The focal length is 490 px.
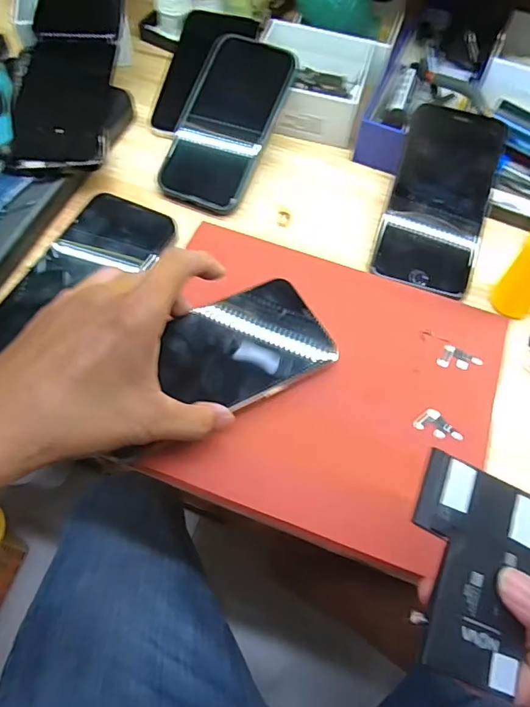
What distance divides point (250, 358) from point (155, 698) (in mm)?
307

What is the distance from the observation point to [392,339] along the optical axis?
34.5 cm

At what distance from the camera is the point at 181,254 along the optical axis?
0.263 metres

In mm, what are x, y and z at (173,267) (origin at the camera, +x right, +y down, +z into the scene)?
(-48, -45, 256)

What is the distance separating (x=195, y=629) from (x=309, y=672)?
476 mm

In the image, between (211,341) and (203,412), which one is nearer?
(203,412)

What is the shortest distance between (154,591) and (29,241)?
34.4 cm

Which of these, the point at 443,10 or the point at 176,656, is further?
the point at 443,10

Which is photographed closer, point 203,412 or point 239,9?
point 203,412

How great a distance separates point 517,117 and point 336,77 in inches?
6.94

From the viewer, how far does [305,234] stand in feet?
1.302

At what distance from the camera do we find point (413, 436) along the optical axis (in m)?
0.315

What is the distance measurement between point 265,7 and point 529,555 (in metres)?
0.569

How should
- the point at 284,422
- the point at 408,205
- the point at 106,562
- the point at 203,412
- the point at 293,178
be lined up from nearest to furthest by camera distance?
the point at 203,412, the point at 284,422, the point at 408,205, the point at 293,178, the point at 106,562

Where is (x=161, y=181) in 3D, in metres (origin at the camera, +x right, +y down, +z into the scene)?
(-0.086, -0.141, 0.402)

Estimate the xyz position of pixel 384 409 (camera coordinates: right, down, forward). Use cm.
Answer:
(7.9, 3.7, 32.3)

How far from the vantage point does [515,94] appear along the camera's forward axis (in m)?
0.463

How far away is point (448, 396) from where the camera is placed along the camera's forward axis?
329 mm

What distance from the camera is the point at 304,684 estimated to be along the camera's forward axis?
0.794 meters

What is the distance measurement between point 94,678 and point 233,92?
0.499 m

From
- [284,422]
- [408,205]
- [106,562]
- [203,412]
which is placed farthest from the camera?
[106,562]

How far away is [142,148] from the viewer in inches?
16.95

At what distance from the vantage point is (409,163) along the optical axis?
383 millimetres
